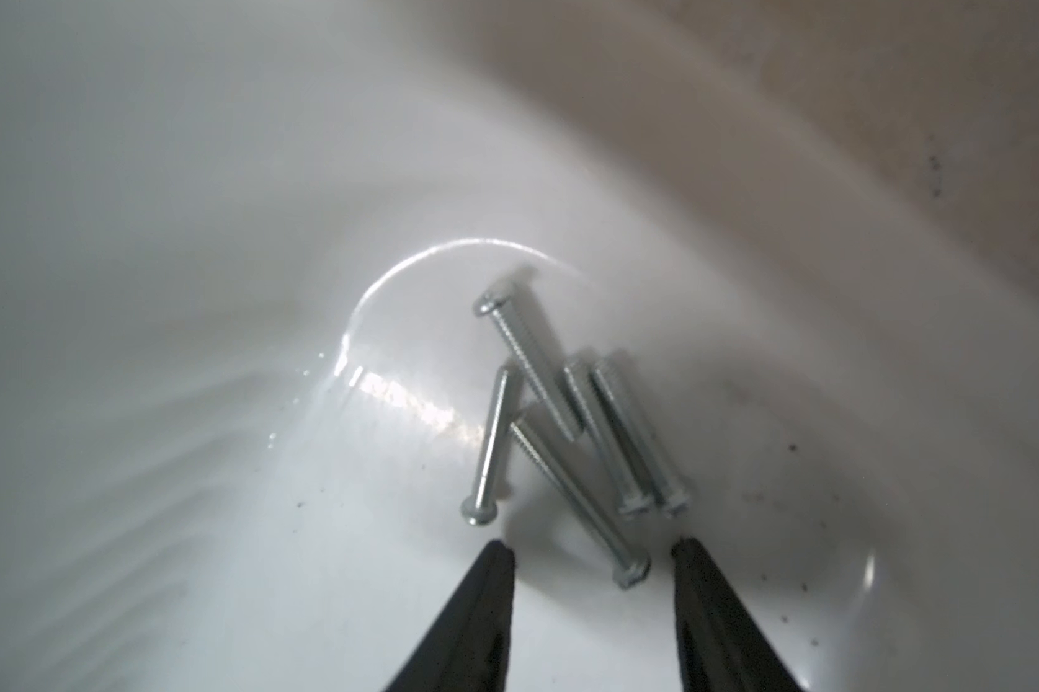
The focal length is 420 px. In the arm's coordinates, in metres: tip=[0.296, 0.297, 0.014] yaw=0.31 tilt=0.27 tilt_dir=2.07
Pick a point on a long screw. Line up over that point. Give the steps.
Long screw: at (634, 496)
Going straight down, the gripper lands at: (570, 563)
Gap right in the image ~ 0.014 m
Gap up in the image ~ 0.018 m
Image right, in the arm's axes = (cos(yaw), sin(yaw)) = (cos(0.31), sin(0.31)) = (0.952, 0.305)
Image up, in the arm's axes = (-sin(yaw), cos(yaw)) = (-0.305, 0.952)
Move = gap right * image right + gap up * image up = 0.014 * (0.952, 0.305) + 0.018 * (-0.305, 0.952) = (0.008, 0.021) m
Goal = tip + move = (0.296, 0.297) + (0.008, 0.021) = (0.304, 0.318) m
Distance to move = sqrt(0.008**2 + 0.021**2) = 0.022 m
Already lined up (within 0.02 m)? 0.022 >= 0.02, so no
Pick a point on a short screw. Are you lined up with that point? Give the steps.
Short screw: at (477, 509)
Going straight down, the gripper lands at: (570, 563)
Gap right in the image ~ -0.020 m
Gap up in the image ~ 0.013 m
Image right, in the arm's axes = (cos(yaw), sin(yaw)) = (cos(0.31), sin(0.31)) = (0.952, 0.305)
Image up, in the arm's axes = (-sin(yaw), cos(yaw)) = (-0.305, 0.952)
Move = gap right * image right + gap up * image up = -0.020 * (0.952, 0.305) + 0.013 * (-0.305, 0.952) = (-0.023, 0.006) m
Goal = tip + move = (0.296, 0.297) + (-0.023, 0.006) = (0.273, 0.303) m
Distance to move = sqrt((-0.023)**2 + 0.006**2) = 0.024 m
Lined up (within 0.02 m)? 0.024 >= 0.02, so no
